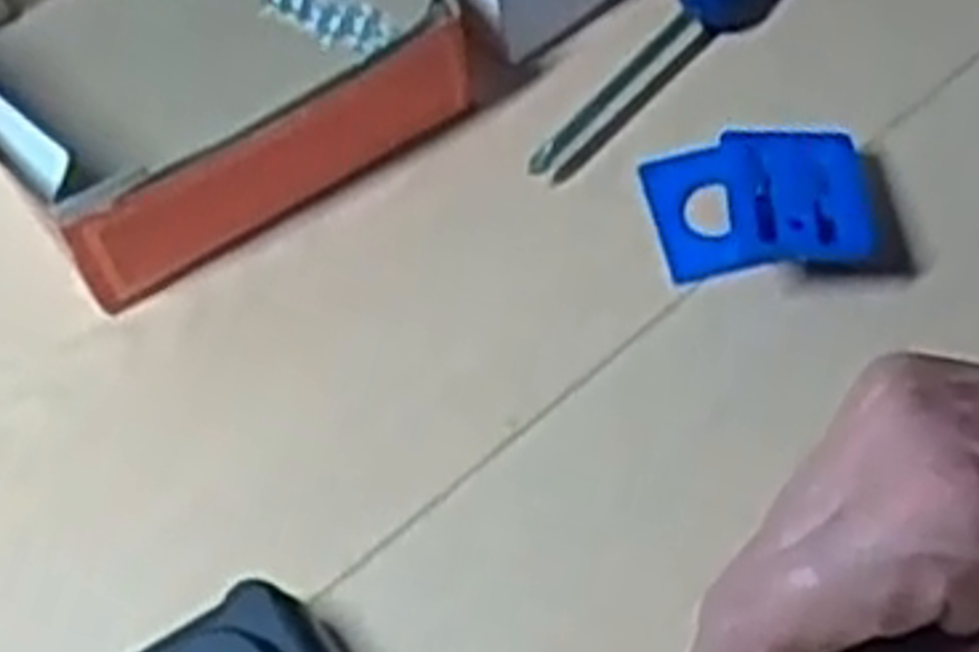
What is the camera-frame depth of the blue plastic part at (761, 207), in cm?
46.2
